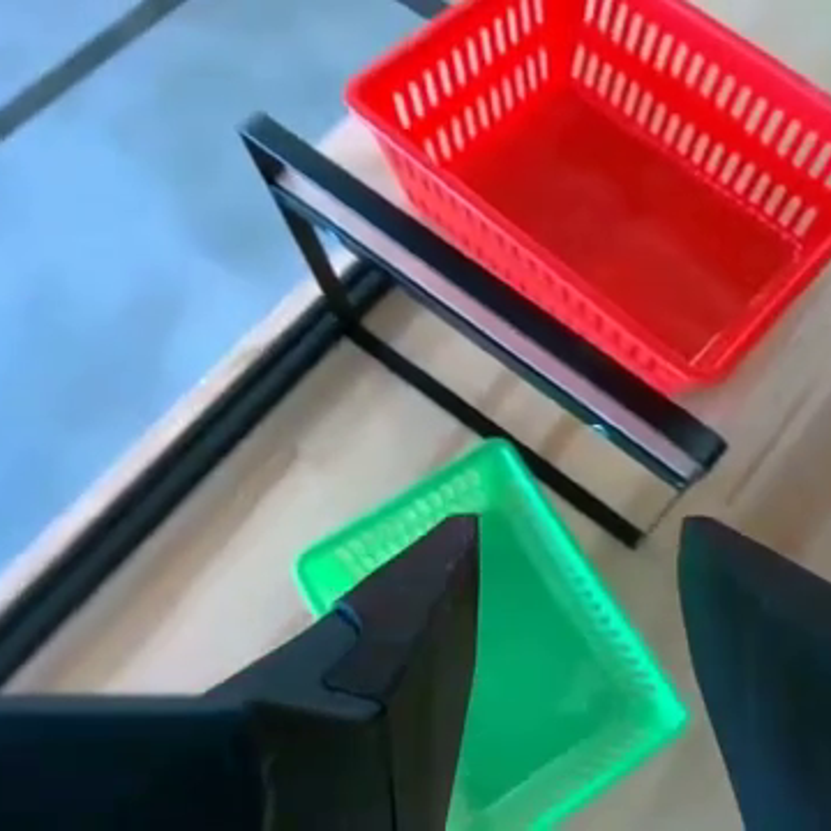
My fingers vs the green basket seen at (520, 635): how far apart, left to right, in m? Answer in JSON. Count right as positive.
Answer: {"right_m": -0.013}
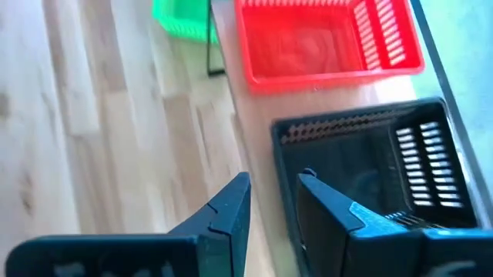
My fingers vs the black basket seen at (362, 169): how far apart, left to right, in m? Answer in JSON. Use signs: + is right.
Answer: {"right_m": 0.100}
